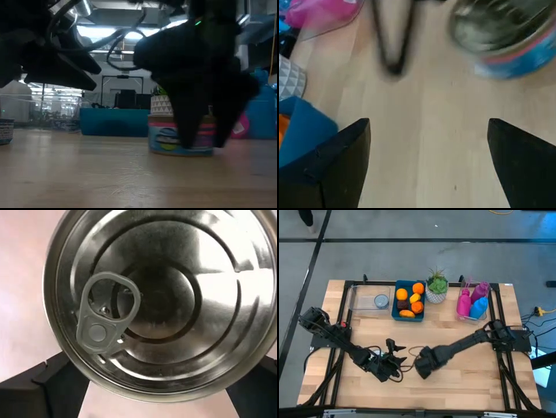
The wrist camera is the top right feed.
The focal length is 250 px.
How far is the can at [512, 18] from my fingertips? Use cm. 11.7
